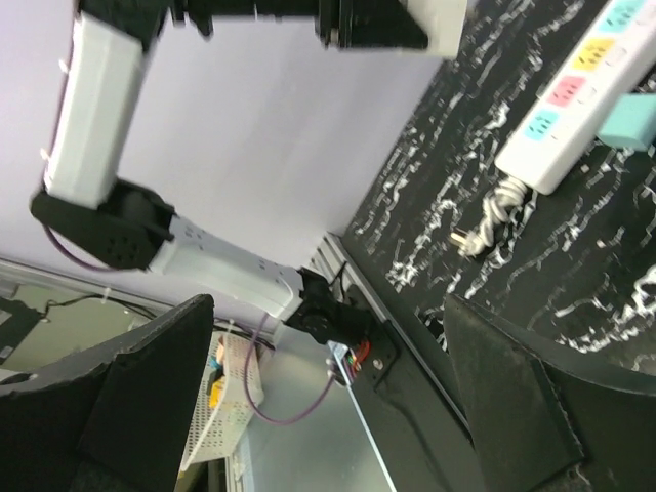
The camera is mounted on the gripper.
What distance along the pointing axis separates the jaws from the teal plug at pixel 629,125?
24.0 centimeters
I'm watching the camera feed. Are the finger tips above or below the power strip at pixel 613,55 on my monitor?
below
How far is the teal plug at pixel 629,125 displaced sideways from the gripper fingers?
27.6 centimeters to the right
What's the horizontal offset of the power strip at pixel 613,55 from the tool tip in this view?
28.7 centimeters to the right
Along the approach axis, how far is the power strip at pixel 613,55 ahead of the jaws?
32.5 centimeters
